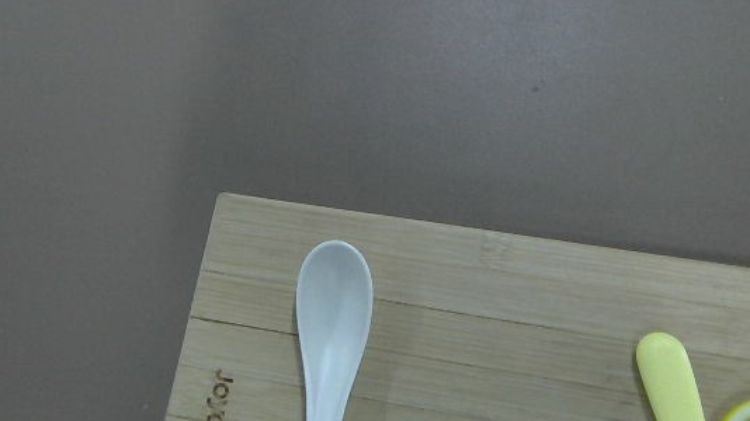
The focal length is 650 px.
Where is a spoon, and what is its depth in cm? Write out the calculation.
Position in the image: (333, 301)
Opposite edges: (301, 348), (364, 348)
Size in the image = 364 - 301 = 63 px
Actual size ≈ 2.9 cm
Distance from the camera = focal length · actual size / size in the image = 650 · 2.9 / 63 = 29.9 cm
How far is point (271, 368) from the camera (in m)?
0.308
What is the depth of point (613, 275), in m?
0.312
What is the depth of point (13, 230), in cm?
35.5
